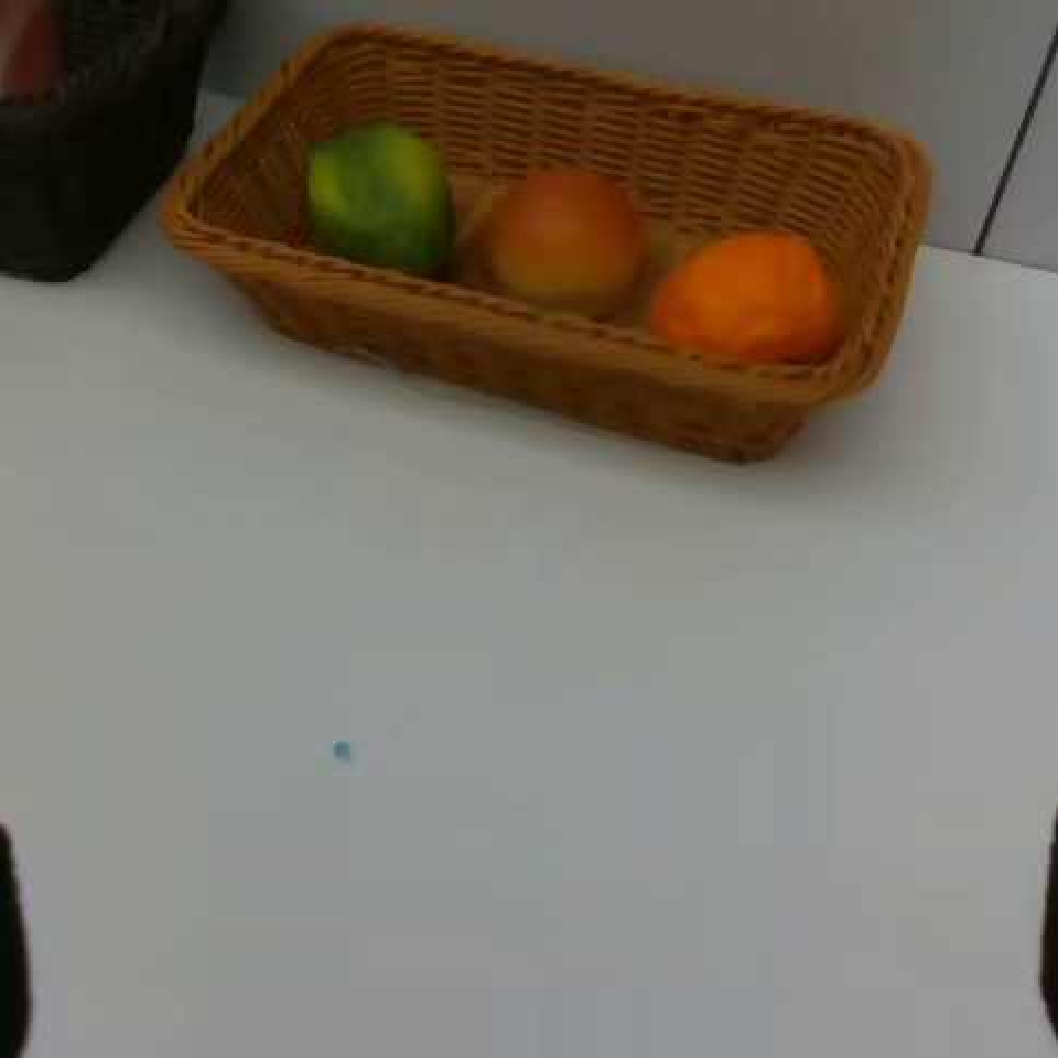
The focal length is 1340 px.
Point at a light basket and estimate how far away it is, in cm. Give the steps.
Location: (558, 351)
Edges: (207, 143), (900, 316)
Apparent size = sqrt((900 - 207)**2 + (316 - 143)**2) = 714 px
True size ~ 28.2 cm
Depth = focal length * true size / apparent size = 1340 * 28.2 / 714 = 52.9 cm
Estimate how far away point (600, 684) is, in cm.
46.0
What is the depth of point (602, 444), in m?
0.539
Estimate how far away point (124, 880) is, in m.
0.402
